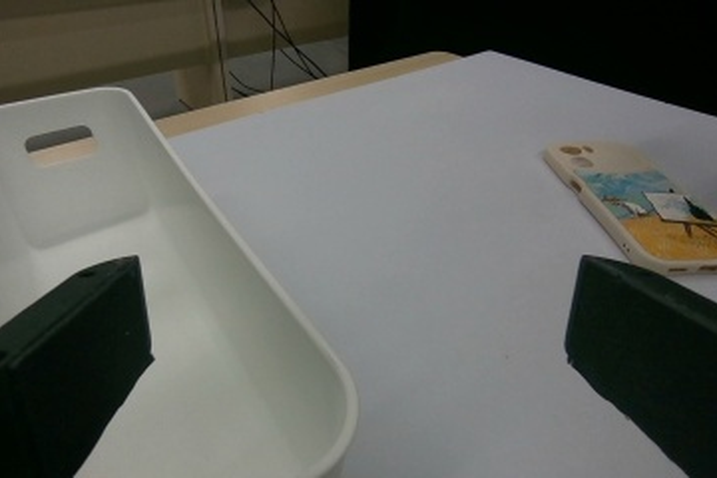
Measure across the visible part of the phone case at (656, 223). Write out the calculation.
Actual span ≈ 16.4 cm
Edges: (560, 144), (715, 272)
Apparent span = √((715 - 560)² + (272 - 144)²) = 201 px
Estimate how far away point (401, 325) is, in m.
0.251
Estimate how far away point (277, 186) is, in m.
0.365
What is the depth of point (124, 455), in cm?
19.2
